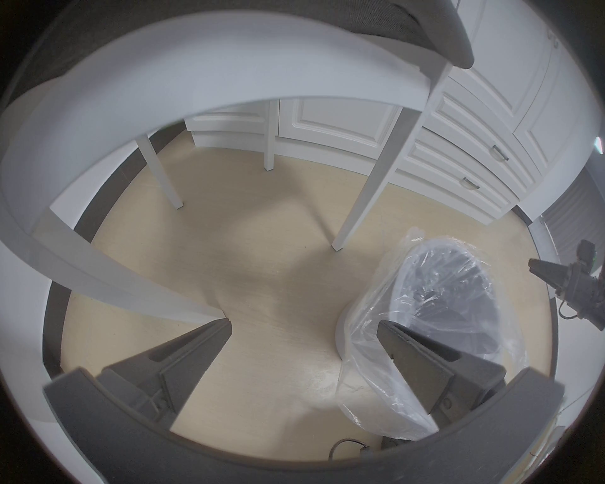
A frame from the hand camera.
* **pixel (324,120) depth:** 45cm
* **distance camera to pixel (187,244):** 38cm
* **camera depth of pixel (376,212):** 52cm
* **pixel (430,225) distance from viewpoint:** 53cm
* **pixel (213,116) or pixel (409,114) in front:** pixel (409,114)
* **camera depth of pixel (338,221):** 48cm
* **range pixel (338,221) to pixel (430,225):** 39cm
